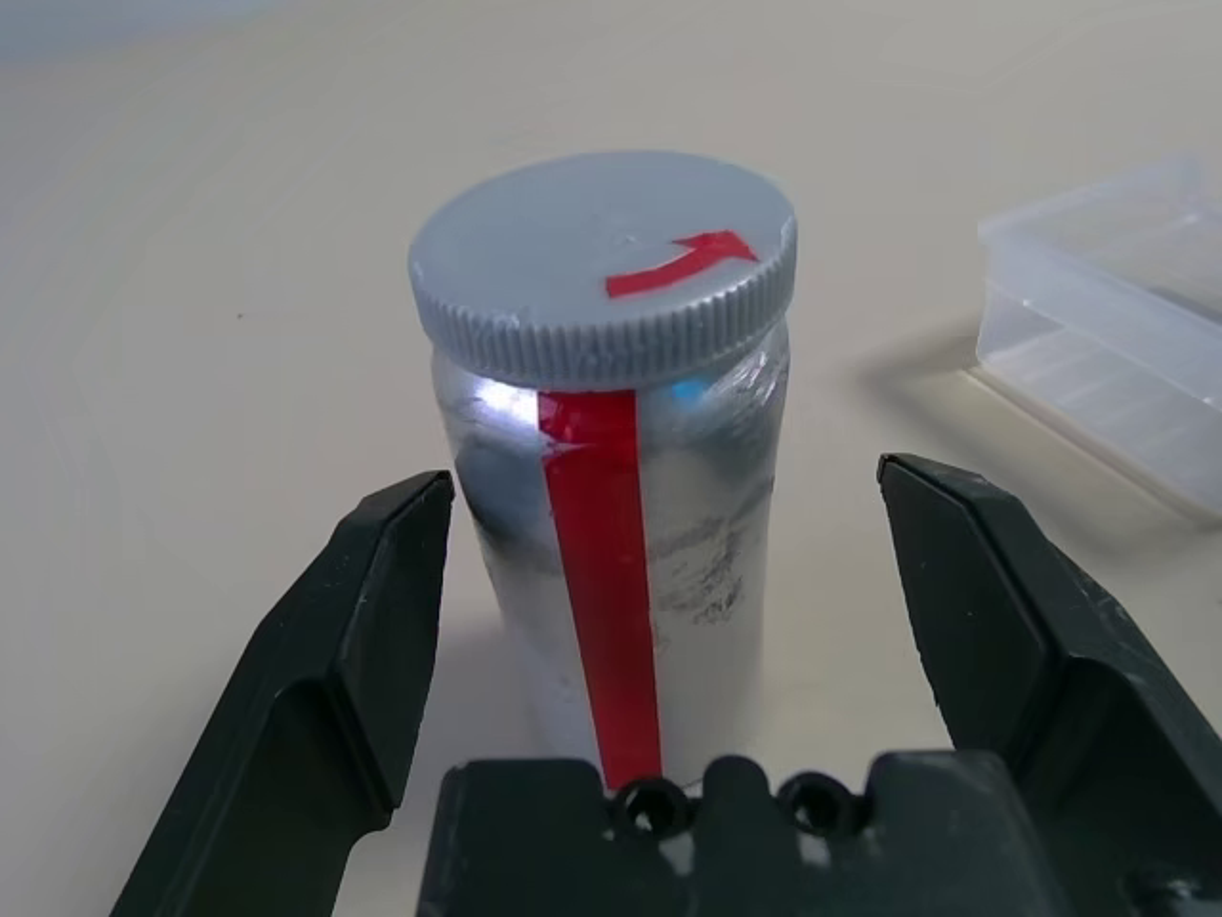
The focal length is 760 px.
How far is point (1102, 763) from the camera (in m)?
0.075
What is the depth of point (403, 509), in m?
0.105
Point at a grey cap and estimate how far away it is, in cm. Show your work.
Pixel: (600, 272)
Edge pixels: (409, 270), (793, 270)
Size in pixels = 793 - 409 = 384 px
Real size ≈ 4.4 cm
Distance = focal length · real size / size in pixels = 760 · 4.4 / 384 = 8.7 cm
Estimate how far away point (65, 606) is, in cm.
20.0
